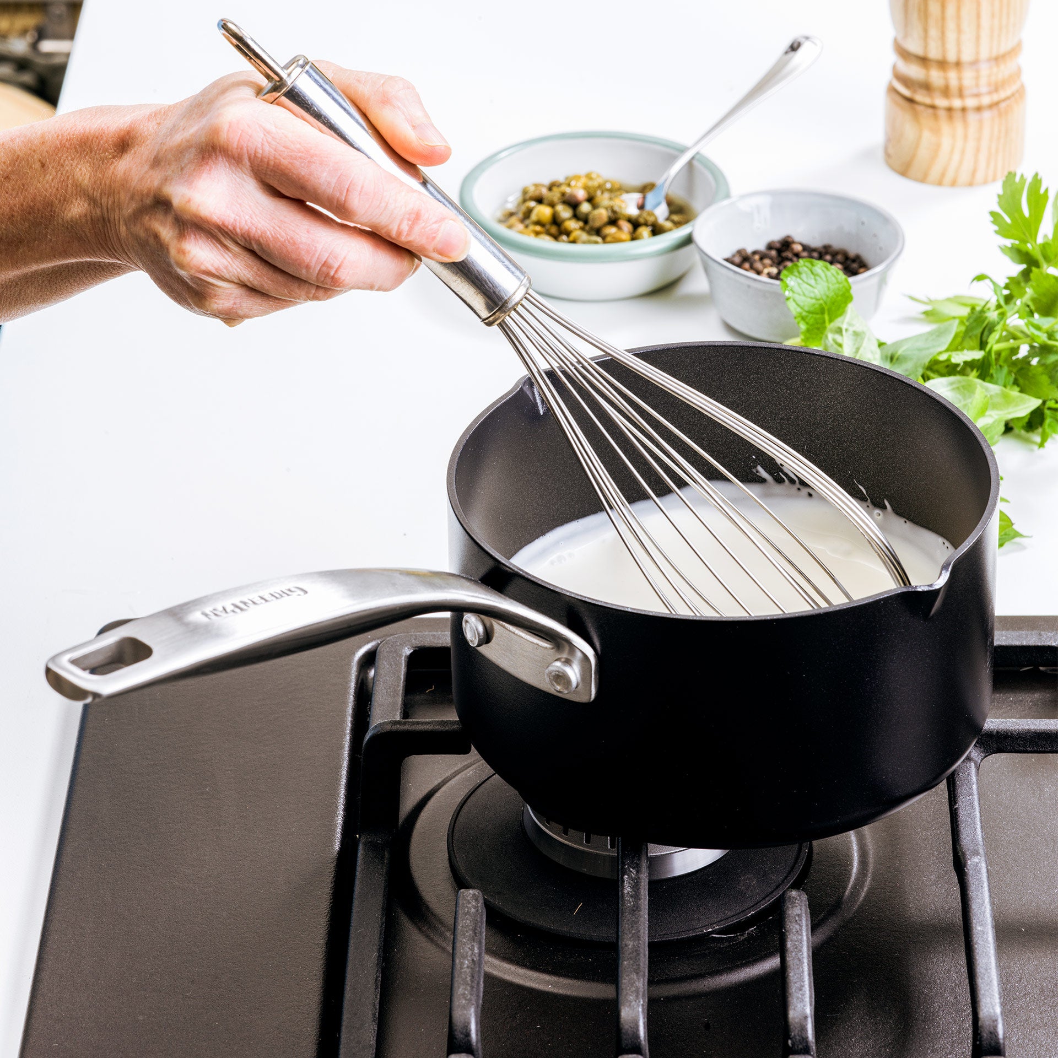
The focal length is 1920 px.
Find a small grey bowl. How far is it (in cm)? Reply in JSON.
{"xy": [804, 225], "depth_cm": 89.8}
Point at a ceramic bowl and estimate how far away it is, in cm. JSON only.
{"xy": [593, 259], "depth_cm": 87.4}
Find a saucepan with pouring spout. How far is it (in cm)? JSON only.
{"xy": [663, 672], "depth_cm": 51.4}
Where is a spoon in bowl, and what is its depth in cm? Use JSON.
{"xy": [754, 96], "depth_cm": 94.5}
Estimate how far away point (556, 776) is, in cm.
54.1
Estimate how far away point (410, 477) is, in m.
0.78
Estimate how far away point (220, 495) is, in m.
0.77
